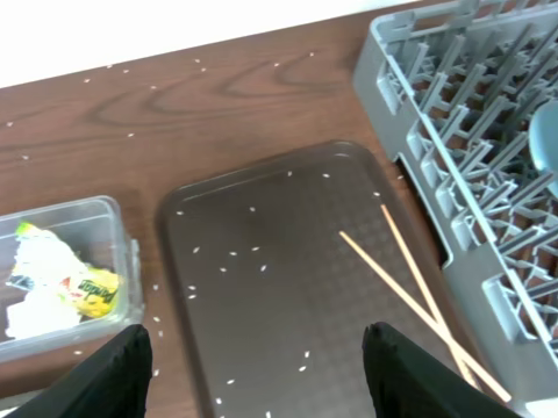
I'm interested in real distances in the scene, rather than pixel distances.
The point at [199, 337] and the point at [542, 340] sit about 12.9 inches from each other.
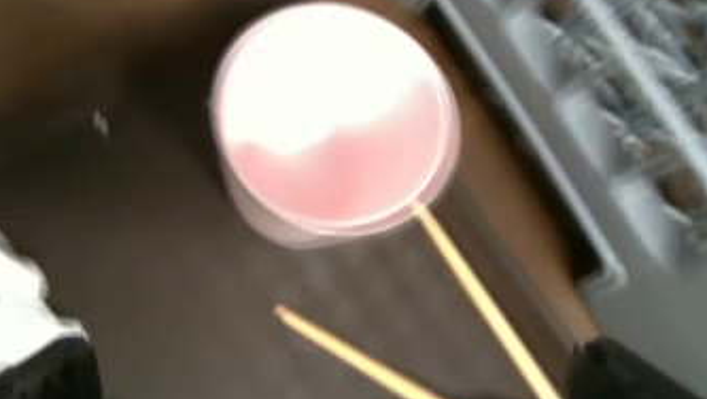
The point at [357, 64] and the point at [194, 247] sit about 3.9 inches from each other.
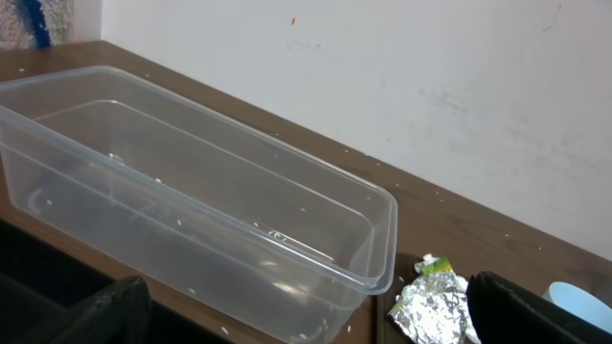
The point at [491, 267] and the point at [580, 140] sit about 10.4 inches from each other.
